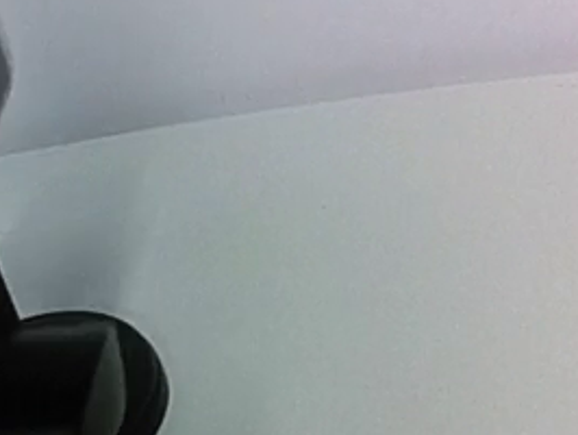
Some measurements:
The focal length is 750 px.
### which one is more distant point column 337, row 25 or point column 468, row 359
Point column 337, row 25.

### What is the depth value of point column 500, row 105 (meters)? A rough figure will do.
0.50 metres.

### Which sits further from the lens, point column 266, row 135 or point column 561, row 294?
Point column 266, row 135.

